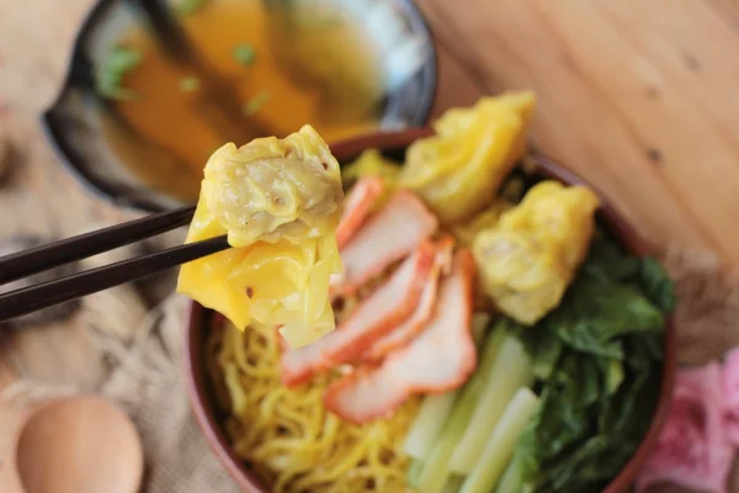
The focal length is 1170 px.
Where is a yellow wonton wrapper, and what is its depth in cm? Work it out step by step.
Location: (269, 234)
Opposite edges: (264, 323), (276, 138)
Size in the image = √((276 - 264)² + (323 - 138)²) = 185 px
Physical size ≈ 5.5 cm
Depth = focal length · physical size / size in the image = 1170 · 5.5 / 185 = 34.8 cm
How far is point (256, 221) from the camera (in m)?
0.340
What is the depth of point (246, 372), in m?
0.470
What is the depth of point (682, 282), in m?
0.506
